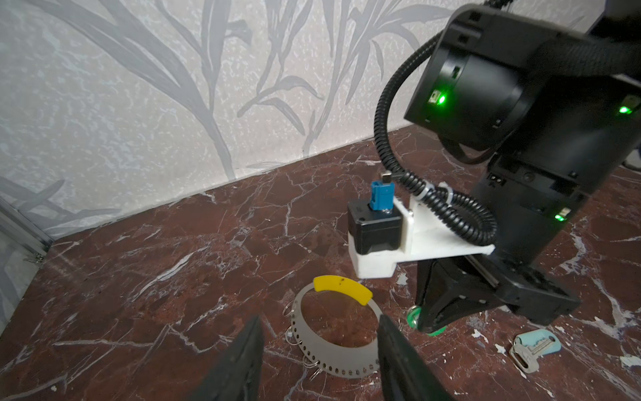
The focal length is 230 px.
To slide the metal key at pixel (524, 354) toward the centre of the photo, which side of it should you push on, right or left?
right

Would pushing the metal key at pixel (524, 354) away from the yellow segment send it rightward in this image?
yes

